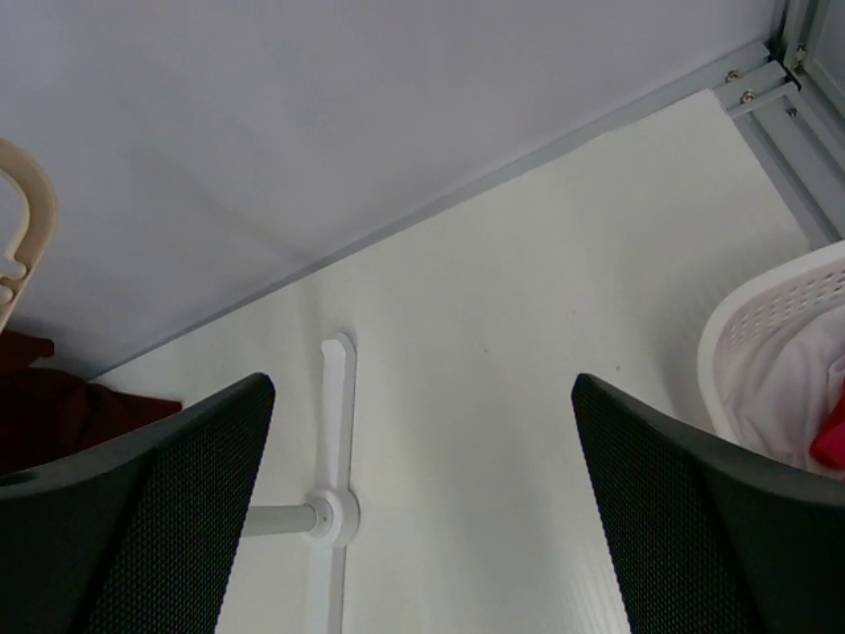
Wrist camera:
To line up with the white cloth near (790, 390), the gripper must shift right.
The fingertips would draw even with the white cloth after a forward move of 10.2 cm.
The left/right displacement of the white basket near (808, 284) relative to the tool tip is 26.2 cm to the right.
